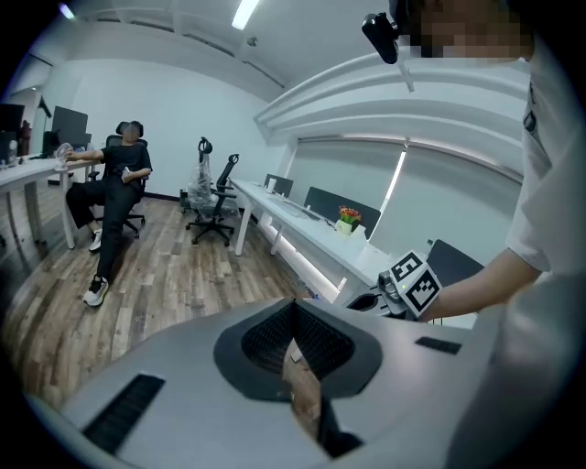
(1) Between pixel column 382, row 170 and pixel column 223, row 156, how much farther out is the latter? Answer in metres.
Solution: About 1.19 metres further away.
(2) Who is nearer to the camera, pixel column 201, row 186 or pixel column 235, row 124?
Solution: That would be pixel column 201, row 186.
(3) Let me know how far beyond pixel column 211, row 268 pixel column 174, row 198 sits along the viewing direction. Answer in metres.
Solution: About 0.99 metres further away.
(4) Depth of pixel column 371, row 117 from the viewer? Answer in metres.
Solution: The camera is 1.06 metres from pixel column 371, row 117.
